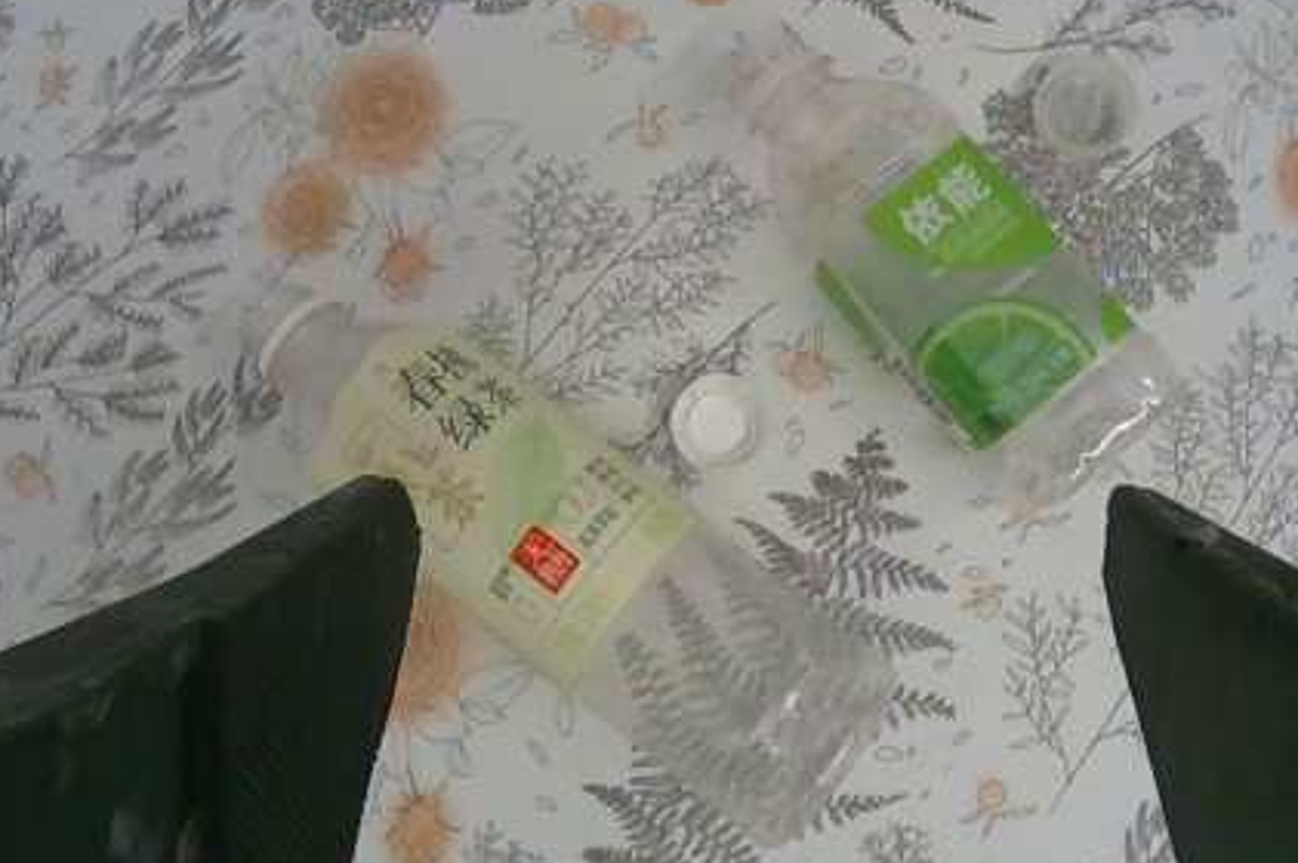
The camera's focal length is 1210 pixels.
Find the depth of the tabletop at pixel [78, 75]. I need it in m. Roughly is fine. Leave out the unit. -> 0.40
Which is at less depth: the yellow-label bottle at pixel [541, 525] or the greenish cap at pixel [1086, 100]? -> yellow-label bottle
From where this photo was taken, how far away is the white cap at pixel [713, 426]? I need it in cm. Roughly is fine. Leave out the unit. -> 38
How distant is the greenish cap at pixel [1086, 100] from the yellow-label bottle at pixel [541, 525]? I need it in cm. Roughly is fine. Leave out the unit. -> 23
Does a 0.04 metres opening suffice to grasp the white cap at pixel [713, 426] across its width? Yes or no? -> Yes
